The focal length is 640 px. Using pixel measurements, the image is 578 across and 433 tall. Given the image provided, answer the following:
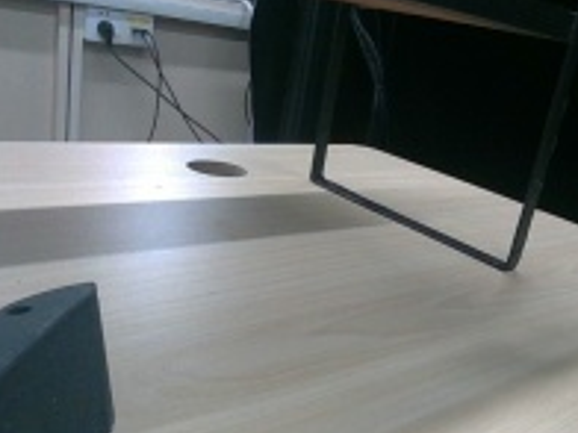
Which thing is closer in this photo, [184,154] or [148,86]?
[184,154]

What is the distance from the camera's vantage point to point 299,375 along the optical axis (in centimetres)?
25.4

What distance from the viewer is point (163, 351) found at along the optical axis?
0.26m

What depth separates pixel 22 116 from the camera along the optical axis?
167.2cm

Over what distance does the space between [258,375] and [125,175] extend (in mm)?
278

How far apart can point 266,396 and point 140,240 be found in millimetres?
161

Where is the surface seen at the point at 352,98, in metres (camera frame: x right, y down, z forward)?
(0.163, -0.294, 1.617)

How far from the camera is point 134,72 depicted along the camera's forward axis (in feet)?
5.91

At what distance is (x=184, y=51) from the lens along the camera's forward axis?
1885 mm

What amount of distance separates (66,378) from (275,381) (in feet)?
0.57

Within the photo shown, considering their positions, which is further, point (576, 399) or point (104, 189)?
point (104, 189)

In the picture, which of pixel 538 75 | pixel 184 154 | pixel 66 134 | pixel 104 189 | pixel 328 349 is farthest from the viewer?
pixel 66 134

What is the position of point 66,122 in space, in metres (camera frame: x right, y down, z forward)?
(-0.561, -0.238, 1.723)

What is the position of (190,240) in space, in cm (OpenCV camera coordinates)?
(-5.6, 1.4, 38.2)

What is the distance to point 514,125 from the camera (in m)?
1.28

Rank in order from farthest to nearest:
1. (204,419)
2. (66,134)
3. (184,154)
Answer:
(66,134) > (184,154) > (204,419)

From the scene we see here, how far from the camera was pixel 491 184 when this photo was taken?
132.5 cm

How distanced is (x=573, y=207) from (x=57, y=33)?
1.28 meters

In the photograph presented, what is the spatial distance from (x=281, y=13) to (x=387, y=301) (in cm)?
149.7

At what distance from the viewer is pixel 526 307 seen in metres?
0.36

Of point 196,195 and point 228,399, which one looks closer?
point 228,399

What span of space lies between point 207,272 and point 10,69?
4.845 ft

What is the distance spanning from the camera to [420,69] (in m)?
1.47
